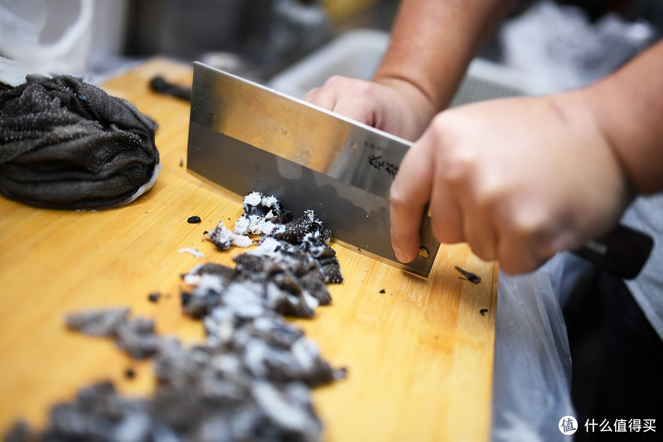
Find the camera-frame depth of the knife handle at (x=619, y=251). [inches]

11 inches from the camera.

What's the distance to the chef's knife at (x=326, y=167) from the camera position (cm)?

33 centimetres from the camera.

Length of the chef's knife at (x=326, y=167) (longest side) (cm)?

That's around 29 centimetres.

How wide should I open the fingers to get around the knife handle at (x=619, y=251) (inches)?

About 1 inch.

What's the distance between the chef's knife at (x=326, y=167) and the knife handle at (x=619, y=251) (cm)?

Just about 17 centimetres.

